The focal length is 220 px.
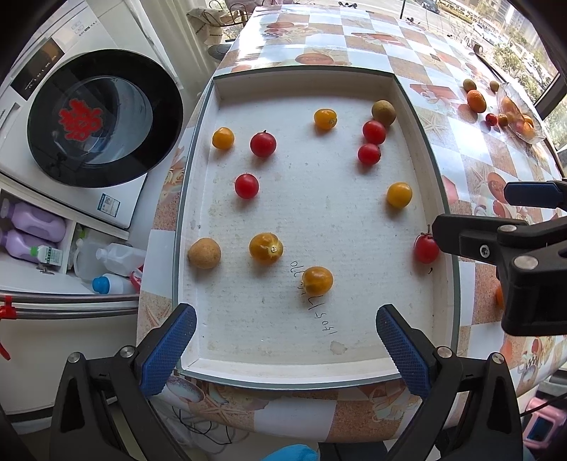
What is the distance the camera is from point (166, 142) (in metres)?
0.520

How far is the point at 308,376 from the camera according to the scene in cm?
13.8

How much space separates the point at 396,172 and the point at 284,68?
161mm

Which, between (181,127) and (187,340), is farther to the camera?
(181,127)

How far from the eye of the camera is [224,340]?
0.159m

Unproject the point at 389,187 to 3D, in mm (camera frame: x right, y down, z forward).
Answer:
(92, -49, 174)

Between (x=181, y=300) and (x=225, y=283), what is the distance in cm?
3.9

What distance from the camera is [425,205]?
16.5cm

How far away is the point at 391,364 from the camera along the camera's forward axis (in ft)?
0.454

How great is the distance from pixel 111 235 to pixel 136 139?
1.526ft

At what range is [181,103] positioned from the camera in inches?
16.42

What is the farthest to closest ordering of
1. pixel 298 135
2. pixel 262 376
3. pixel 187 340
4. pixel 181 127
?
1. pixel 181 127
2. pixel 298 135
3. pixel 262 376
4. pixel 187 340

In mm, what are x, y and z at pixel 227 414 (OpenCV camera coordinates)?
(-51, 151, 144)

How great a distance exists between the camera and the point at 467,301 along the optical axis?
0.492 feet

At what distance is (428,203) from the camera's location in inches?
6.26

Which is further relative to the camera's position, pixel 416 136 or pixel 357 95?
pixel 357 95

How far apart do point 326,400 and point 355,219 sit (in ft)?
0.493

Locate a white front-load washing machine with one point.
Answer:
[88,117]
